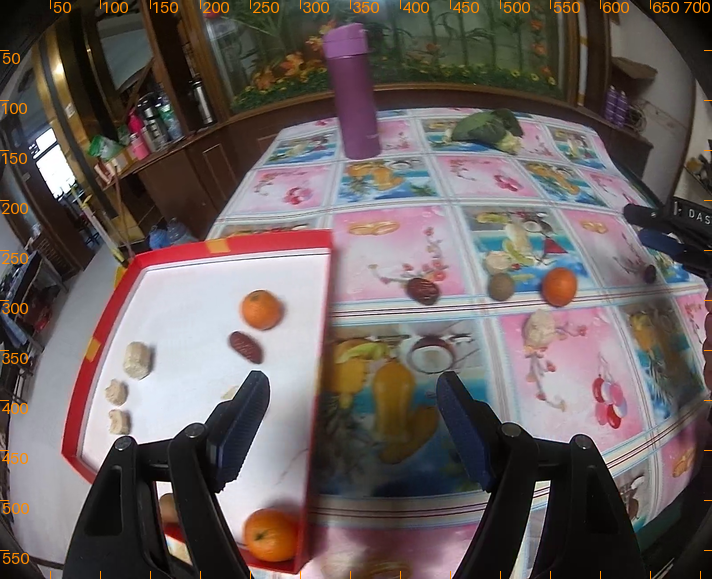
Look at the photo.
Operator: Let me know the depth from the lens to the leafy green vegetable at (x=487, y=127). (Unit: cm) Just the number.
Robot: 36.2
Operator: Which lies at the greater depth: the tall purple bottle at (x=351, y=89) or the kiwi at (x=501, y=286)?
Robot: tall purple bottle
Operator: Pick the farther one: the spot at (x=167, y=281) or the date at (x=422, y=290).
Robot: spot at (x=167, y=281)
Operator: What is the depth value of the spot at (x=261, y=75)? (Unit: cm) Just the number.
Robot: 94.3
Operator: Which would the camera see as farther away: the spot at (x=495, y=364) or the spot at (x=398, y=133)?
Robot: spot at (x=398, y=133)
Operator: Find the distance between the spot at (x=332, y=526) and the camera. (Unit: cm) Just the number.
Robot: 12.7
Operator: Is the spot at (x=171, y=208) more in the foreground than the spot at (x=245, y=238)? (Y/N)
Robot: N
